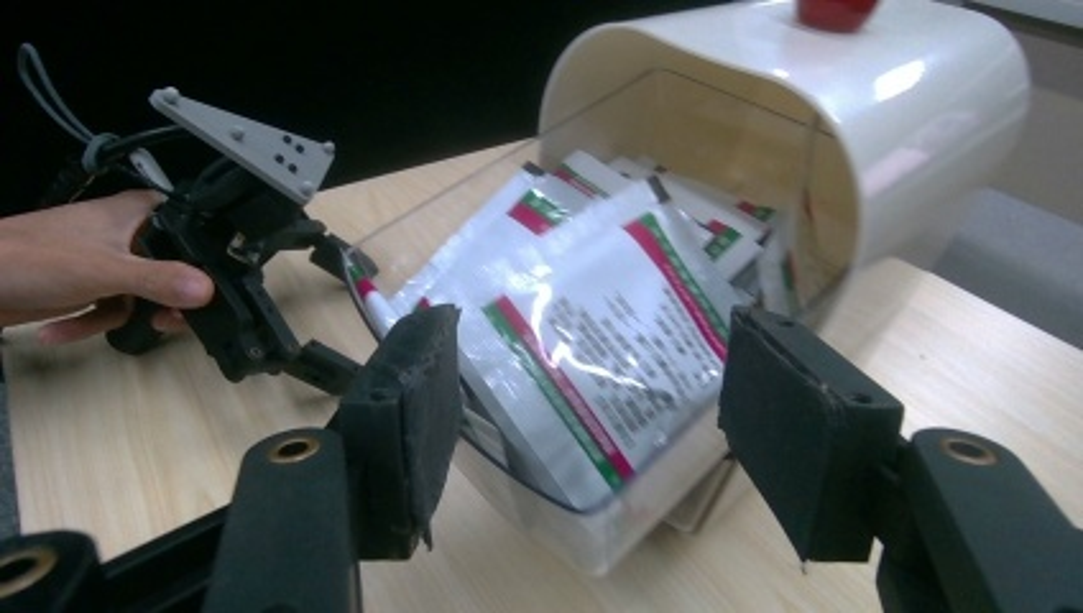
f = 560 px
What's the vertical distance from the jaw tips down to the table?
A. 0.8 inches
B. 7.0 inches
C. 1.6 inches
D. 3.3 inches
B
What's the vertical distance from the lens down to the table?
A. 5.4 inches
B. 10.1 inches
B
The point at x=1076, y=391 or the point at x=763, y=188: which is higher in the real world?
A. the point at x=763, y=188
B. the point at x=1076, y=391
A
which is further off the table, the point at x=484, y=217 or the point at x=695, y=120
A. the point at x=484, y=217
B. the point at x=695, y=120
B
